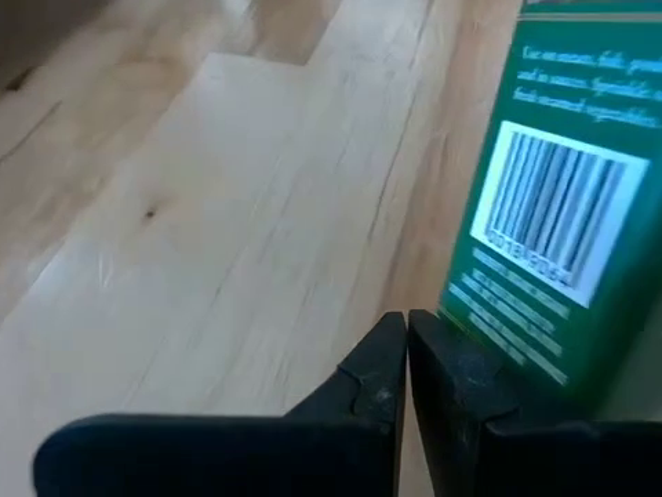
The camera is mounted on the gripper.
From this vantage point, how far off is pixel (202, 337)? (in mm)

Looks like 126 millimeters.

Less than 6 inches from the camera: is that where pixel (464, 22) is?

No

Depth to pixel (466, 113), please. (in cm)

About 17 centimeters.

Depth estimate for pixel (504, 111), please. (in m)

The camera is 0.08 meters from pixel (504, 111).

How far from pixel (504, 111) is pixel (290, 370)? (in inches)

~3 inches

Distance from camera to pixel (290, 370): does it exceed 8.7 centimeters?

Yes

